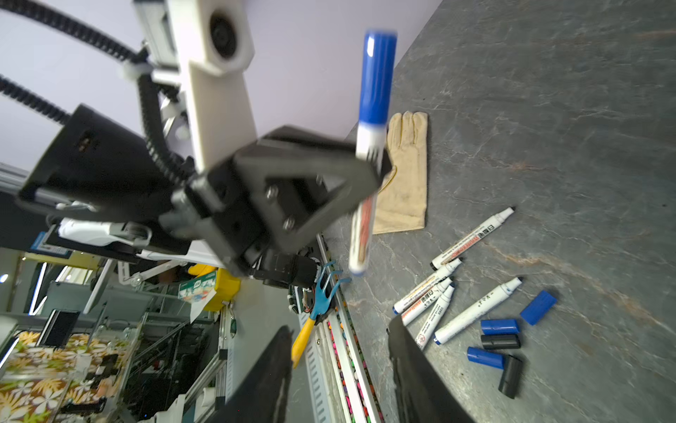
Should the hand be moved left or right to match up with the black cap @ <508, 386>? Right.
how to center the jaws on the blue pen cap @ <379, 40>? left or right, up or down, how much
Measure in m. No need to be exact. Right: 0.02m and up: 0.10m.
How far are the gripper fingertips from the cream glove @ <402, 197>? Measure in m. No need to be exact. 0.35m.
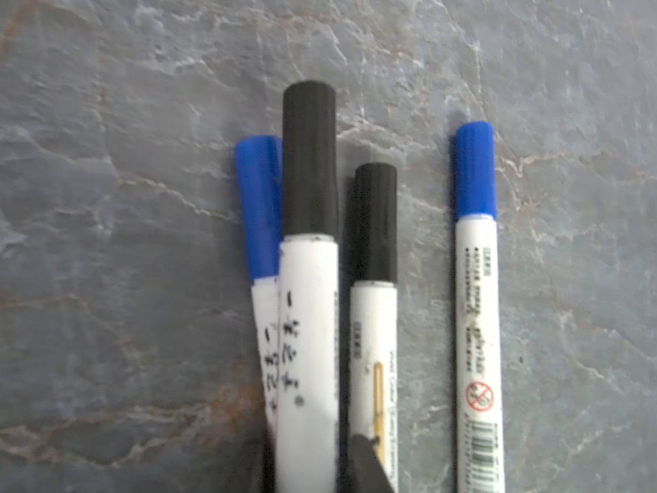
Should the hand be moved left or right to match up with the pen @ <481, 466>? Right.
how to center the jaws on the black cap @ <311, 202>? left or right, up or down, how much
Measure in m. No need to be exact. Right: 0.00m and up: 0.06m.
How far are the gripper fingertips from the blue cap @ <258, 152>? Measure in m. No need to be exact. 0.07m.
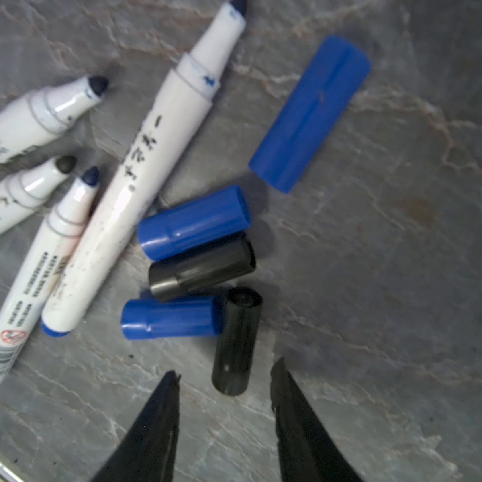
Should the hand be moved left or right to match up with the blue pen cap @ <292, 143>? Right.
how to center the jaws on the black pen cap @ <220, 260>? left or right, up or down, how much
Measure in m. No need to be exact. Left: 0.00m and up: 0.04m.
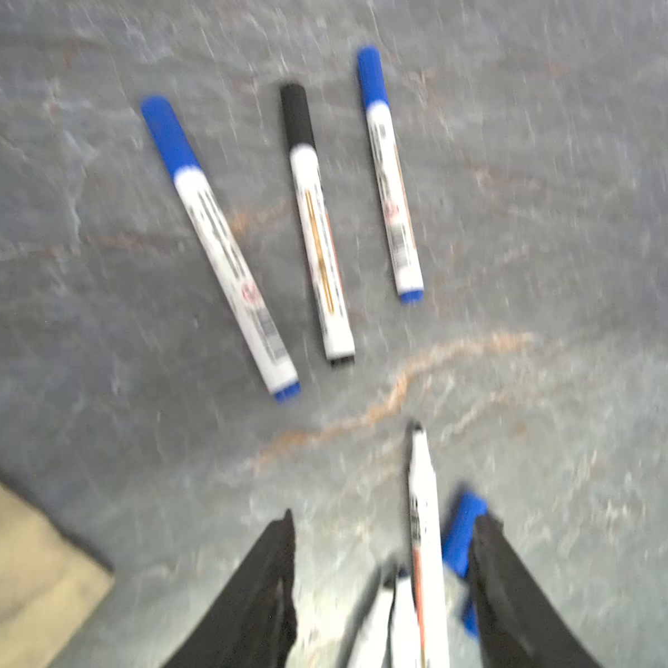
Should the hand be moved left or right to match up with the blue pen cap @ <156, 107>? Left.
